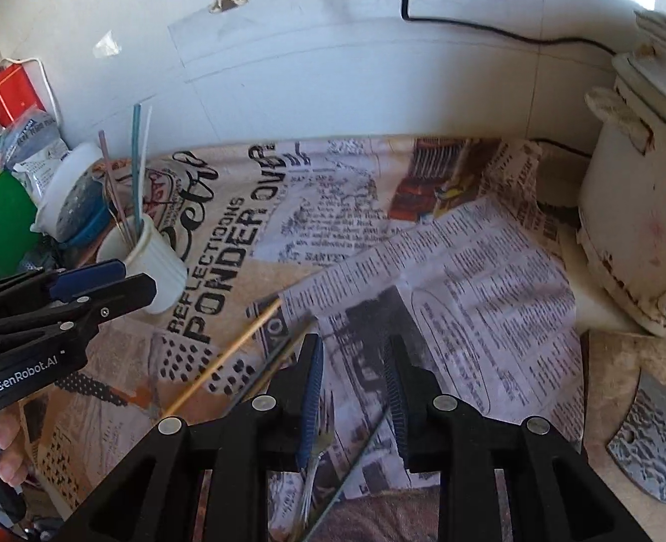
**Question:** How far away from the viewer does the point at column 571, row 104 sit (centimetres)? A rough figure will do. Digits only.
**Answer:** 25

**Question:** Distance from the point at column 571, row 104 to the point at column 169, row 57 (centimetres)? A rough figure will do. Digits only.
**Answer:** 53

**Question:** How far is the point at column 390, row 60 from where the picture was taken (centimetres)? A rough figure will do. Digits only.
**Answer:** 28

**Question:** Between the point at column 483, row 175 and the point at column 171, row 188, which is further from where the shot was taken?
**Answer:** point at column 171, row 188

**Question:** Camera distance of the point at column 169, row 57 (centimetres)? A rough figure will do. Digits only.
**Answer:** 31

